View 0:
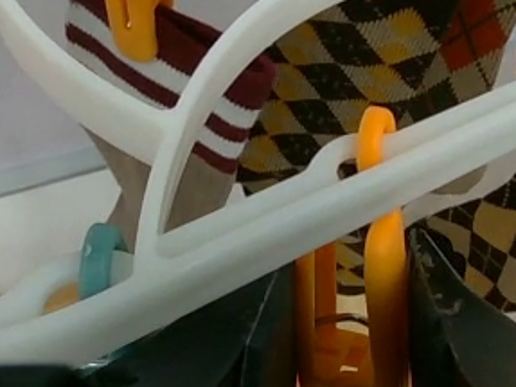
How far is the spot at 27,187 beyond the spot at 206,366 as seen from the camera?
It's 22.4 in farther away.

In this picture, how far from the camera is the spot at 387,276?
Approximately 4.5 in.

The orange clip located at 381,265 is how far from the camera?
About 4.4 in from the camera.

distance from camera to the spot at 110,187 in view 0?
Roughly 25.8 in.

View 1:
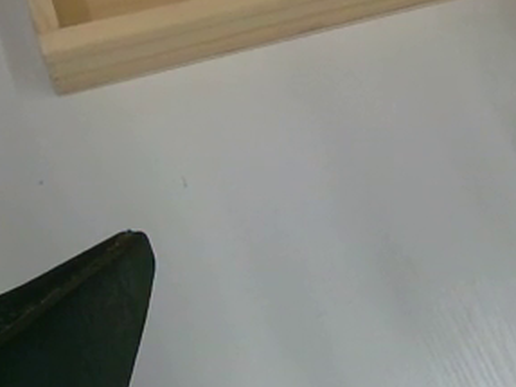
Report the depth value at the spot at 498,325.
16.8 in, roughly.

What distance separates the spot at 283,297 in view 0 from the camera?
Roughly 4.4 in.

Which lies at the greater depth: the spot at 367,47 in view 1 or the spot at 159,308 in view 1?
The spot at 367,47 in view 1 is further.

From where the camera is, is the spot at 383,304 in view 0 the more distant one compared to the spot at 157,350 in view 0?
yes

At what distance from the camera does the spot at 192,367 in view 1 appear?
Looks like 16.2 in.

